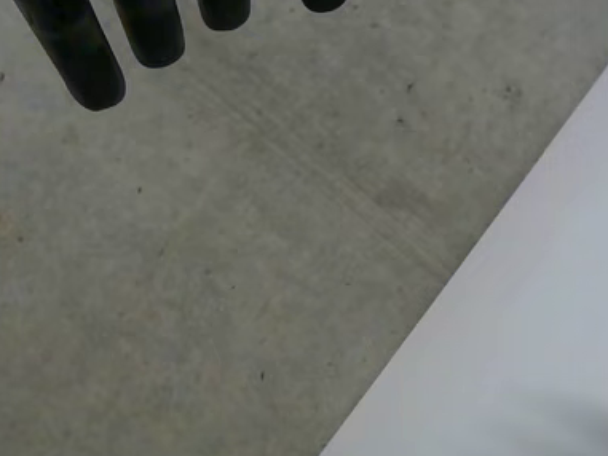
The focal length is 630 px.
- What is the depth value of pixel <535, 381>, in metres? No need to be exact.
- Pixel <535, 381> sits about 0.40 metres away.
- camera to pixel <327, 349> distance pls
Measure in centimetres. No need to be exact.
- I'd say 67 centimetres.
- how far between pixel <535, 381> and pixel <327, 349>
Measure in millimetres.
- Looks like 302 millimetres.
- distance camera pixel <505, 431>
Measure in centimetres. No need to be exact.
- Pixel <505, 431> sits about 39 centimetres away.
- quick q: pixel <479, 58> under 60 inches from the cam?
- yes
